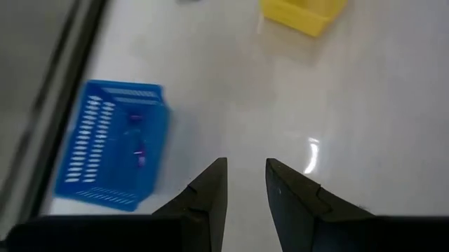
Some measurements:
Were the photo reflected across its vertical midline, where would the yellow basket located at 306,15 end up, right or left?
left
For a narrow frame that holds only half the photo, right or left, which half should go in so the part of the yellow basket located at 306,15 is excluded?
left
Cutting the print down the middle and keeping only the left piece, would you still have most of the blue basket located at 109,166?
yes
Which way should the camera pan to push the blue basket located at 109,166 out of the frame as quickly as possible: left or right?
right
